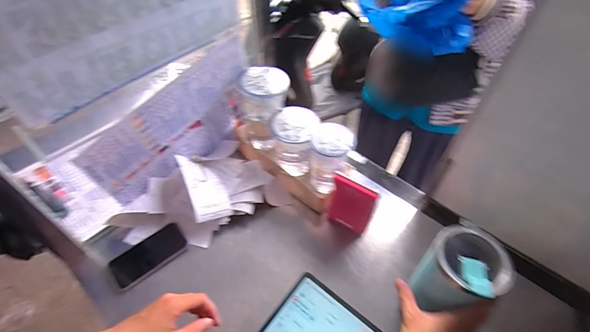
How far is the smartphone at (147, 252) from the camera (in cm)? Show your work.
Edge pixels: (113, 278), (182, 233)
Physical size across the line of sight: about 16.4 cm
Size in the image = sqrt((182 - 113)^2 + (278 - 233)^2) = 82 px
Focal length: about 310 px
Distance = focal length * physical size / size in the image = 310 * 16.4 / 82 = 62.0 cm
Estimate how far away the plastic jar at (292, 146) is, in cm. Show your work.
Edge pixels: (295, 106), (295, 176)
Physical size across the line of sight: about 16.7 cm
Size in the image = 176 - 106 = 70 px
Distance = focal length * physical size / size in the image = 310 * 16.7 / 70 = 74.0 cm
